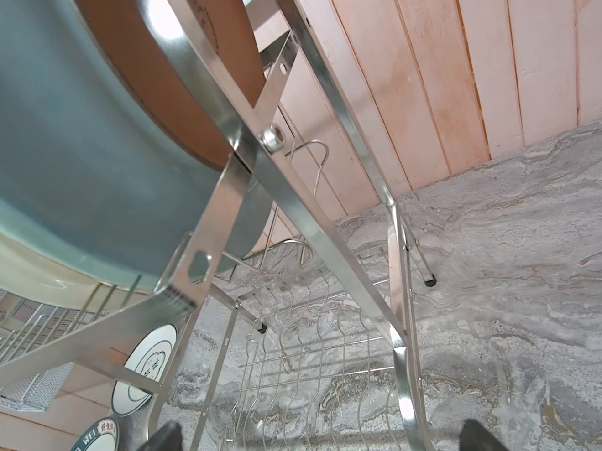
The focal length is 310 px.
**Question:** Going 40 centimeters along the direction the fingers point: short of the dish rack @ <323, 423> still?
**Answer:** No

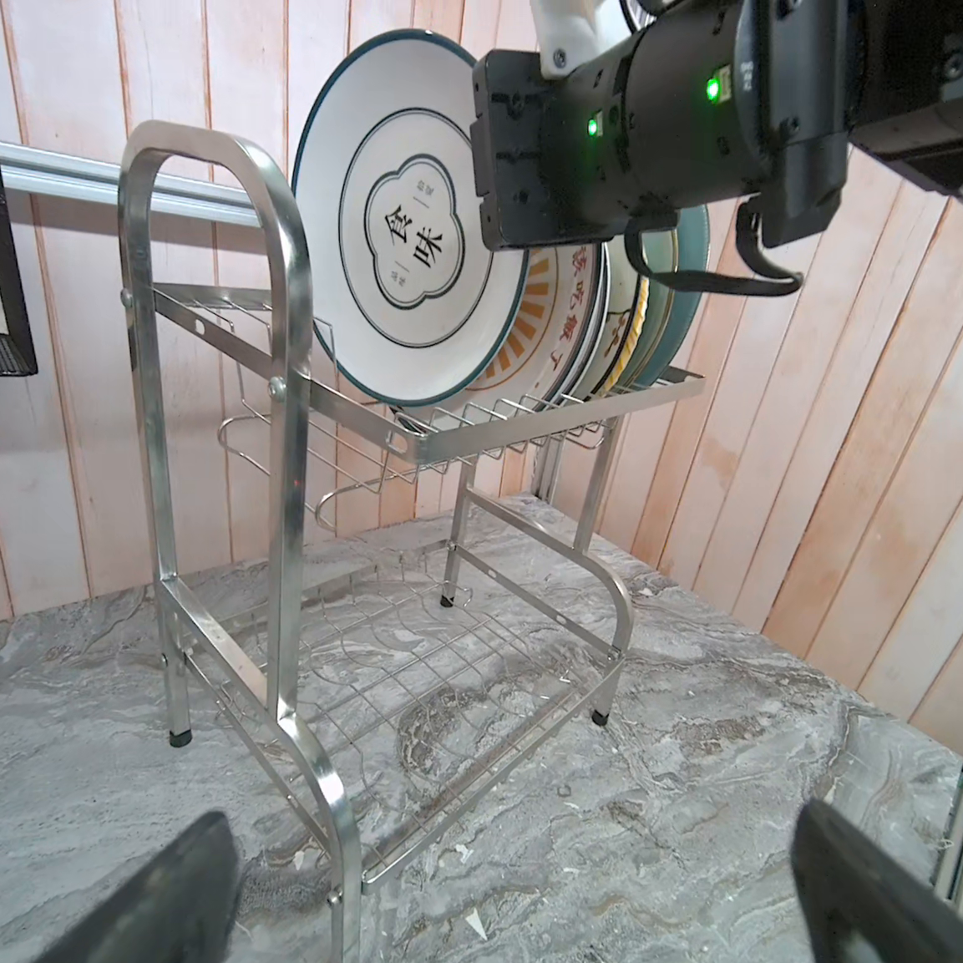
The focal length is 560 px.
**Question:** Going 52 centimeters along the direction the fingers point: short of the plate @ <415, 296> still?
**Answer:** No

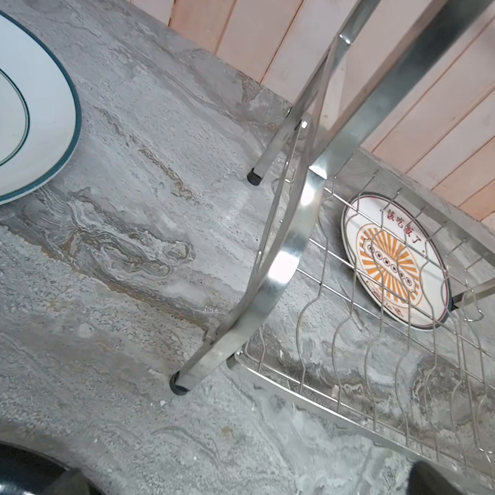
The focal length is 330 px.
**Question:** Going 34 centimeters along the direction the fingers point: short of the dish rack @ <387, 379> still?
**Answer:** No

